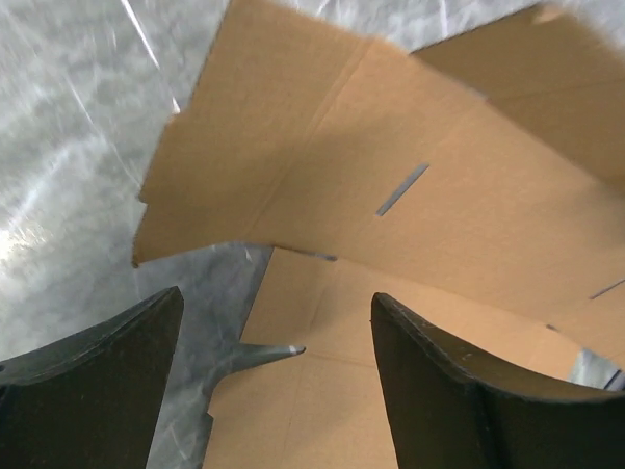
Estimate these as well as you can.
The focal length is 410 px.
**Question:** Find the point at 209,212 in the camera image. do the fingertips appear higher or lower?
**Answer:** lower

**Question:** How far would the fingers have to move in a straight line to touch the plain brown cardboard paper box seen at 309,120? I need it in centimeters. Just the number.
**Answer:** 6.4

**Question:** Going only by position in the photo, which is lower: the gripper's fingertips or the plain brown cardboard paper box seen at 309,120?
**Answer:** the gripper's fingertips

